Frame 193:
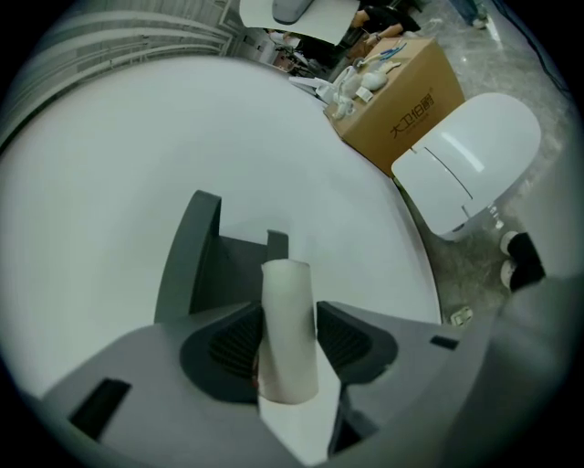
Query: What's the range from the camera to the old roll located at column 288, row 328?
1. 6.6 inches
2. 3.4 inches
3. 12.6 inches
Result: 2
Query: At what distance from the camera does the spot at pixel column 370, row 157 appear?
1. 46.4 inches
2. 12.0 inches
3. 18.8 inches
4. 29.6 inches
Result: 4
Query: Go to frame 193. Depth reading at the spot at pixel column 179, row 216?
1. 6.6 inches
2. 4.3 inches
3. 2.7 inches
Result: 1
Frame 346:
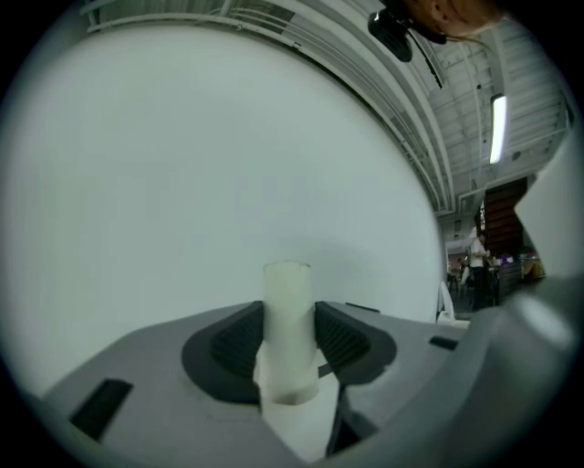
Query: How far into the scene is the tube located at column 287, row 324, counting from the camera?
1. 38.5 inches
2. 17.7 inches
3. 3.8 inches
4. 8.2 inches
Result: 3
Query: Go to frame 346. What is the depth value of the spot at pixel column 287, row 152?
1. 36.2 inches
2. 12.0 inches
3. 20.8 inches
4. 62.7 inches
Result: 2
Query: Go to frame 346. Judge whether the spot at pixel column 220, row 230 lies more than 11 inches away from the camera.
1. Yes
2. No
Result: 2
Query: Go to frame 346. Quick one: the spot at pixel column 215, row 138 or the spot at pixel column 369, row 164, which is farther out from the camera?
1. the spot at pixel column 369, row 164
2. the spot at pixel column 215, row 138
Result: 1
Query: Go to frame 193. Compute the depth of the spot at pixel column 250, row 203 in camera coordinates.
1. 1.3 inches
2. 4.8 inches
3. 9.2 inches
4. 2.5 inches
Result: 3
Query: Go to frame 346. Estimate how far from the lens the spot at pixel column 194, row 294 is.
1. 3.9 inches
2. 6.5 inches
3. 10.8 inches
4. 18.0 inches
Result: 2
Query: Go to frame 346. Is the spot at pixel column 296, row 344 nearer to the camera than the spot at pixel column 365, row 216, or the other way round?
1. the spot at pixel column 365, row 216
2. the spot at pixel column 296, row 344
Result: 2
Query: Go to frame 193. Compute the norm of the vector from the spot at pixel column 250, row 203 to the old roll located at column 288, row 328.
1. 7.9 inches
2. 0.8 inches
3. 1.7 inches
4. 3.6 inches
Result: 1
